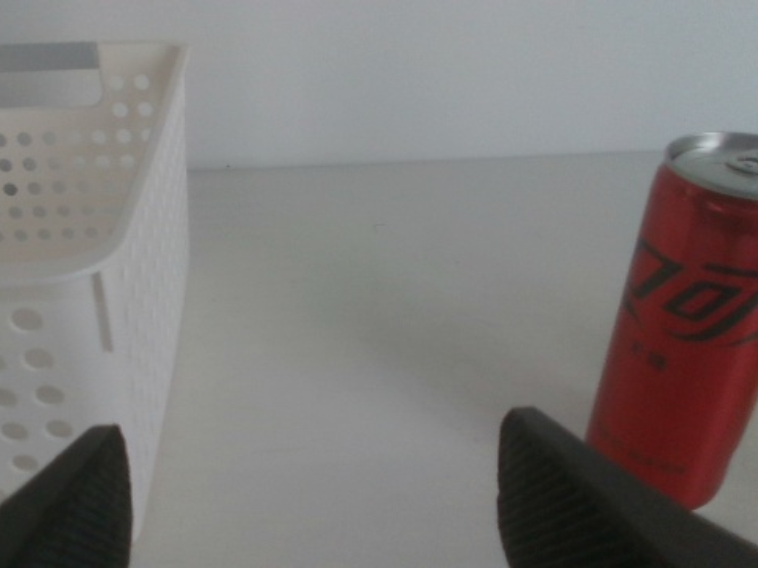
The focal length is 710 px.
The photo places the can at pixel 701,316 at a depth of 9.2 in.
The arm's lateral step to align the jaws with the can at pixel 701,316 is 4.9 in right.
